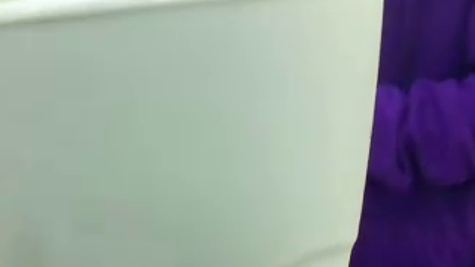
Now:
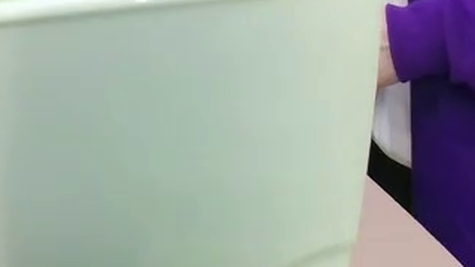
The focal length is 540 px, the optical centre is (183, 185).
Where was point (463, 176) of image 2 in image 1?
[371, 251]
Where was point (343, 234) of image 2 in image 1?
on the gripper
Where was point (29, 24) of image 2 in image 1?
on the gripper
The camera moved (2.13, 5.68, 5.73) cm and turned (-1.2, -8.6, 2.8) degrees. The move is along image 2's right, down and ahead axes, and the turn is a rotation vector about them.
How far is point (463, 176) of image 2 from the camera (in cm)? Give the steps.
Match in image 1: (371, 251)
Lens distortion: too large to triangulate
Depth ≈ 47.1 cm
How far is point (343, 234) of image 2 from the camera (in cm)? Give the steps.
Match in image 1: it moves with the camera, so can't triangulate
Depth ≈ 8.3 cm
